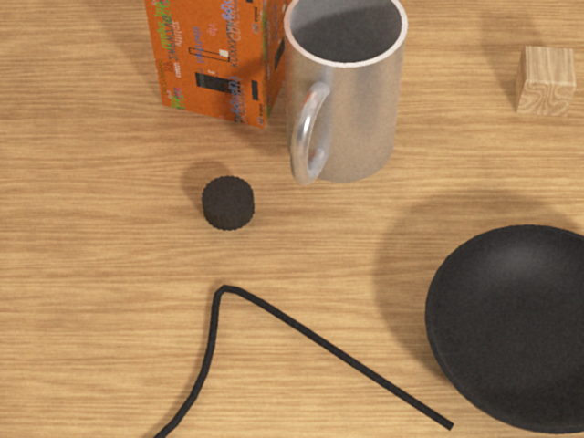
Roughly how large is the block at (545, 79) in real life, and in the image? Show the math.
Actual span ≈ 4.2 cm
Endpoints: (543, 114), (548, 47)
Span in the image = √((548 − 543)² + (114 − 47)²) = 67 px
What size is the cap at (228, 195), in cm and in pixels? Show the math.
Actual span ≈ 3.3 cm
Endpoints: (228, 176), (228, 230)
Span in the image = 230 − 176 = 54 px
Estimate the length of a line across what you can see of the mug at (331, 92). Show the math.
Actual span ≈ 6.5 cm
Endpoints: (286, 92), (399, 92)
Span in the image = 399 − 286 = 113 px
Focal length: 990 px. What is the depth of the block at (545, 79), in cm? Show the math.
Distance from the camera = focal length × actual span ÷ span in the image = 990 × 4.2 ÷ 67 = 62.1 cm
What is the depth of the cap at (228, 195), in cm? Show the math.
Distance from the camera = focal length × actual span ÷ span in the image = 990 × 3.3 ÷ 54 = 60.5 cm
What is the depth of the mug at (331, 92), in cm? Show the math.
Distance from the camera = focal length × actual span ÷ span in the image = 990 × 6.5 ÷ 113 = 56.9 cm
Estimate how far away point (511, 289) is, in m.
0.561
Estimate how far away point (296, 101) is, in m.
0.572
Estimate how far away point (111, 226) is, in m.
0.595
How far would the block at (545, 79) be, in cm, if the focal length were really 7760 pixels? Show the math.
Distance from the camera = focal length × actual span ÷ span in the image = 7760 × 4.2 ÷ 67 = 486.4 cm
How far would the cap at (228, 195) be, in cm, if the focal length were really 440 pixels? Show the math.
Distance from the camera = focal length × actual span ÷ span in the image = 440 × 3.3 ÷ 54 = 26.9 cm
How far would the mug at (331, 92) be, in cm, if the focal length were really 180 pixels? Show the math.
Distance from the camera = focal length × actual span ÷ span in the image = 180 × 6.5 ÷ 113 = 10.4 cm
